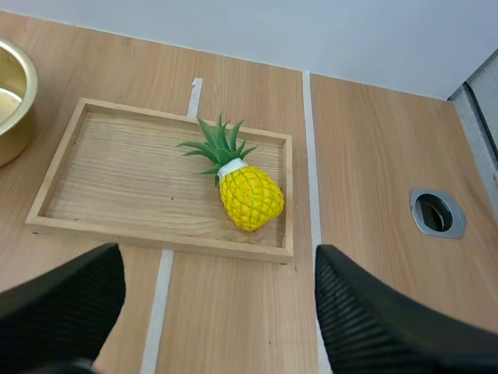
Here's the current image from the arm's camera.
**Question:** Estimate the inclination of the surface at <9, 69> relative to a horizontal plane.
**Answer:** 83 deg

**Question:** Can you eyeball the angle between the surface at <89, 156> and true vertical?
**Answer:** 90 deg

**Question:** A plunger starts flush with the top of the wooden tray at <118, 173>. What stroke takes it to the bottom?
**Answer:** 1.5 centimeters

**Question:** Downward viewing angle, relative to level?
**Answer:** 60 deg

